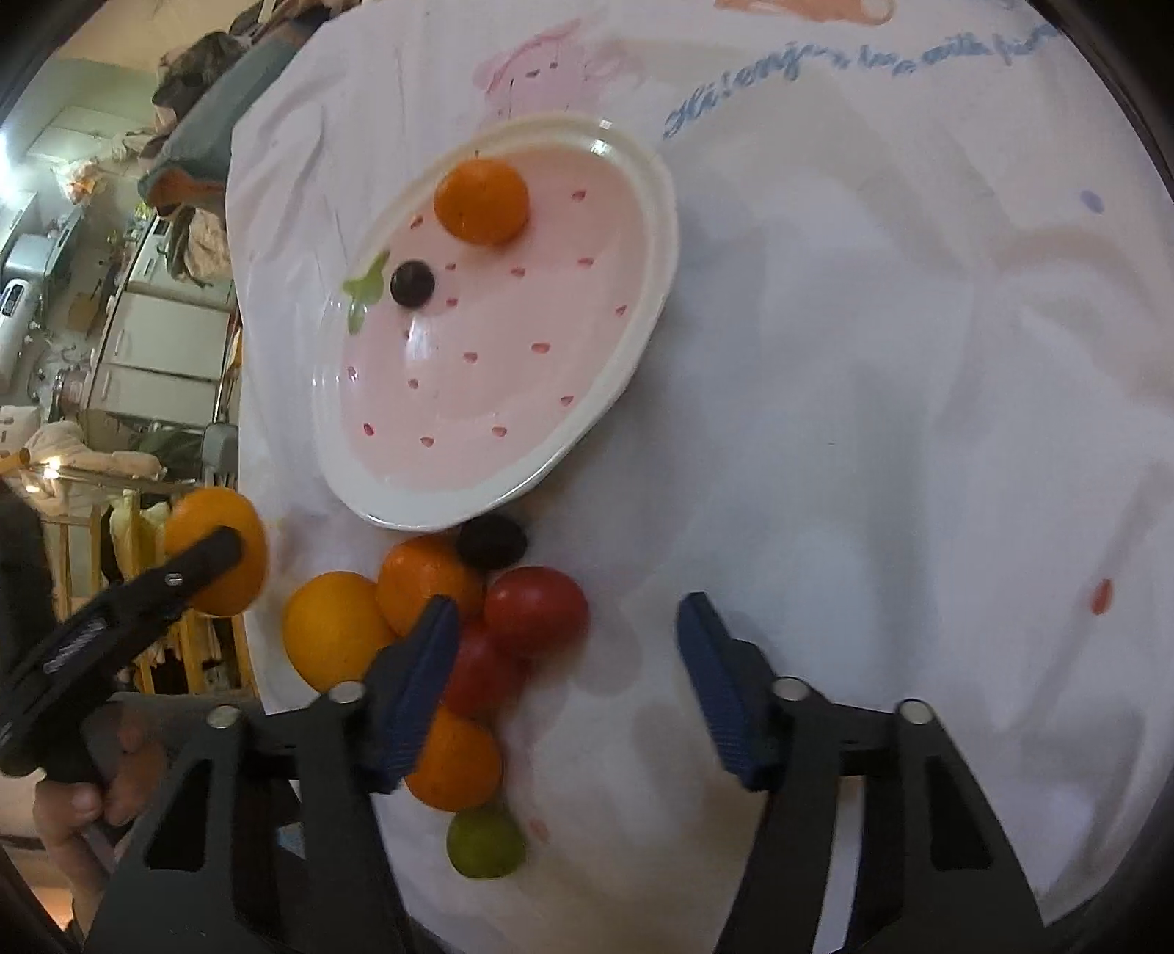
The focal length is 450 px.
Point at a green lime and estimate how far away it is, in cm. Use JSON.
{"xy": [485, 845], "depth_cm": 12.7}
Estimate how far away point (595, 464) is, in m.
0.148
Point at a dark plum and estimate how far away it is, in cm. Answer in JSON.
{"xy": [494, 541], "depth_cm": 15.7}
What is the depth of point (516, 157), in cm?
17.5
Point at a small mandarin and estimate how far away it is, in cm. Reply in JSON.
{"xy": [483, 200], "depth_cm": 16.3}
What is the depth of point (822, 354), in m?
0.108
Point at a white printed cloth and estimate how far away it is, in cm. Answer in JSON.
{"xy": [881, 441], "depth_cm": 9.6}
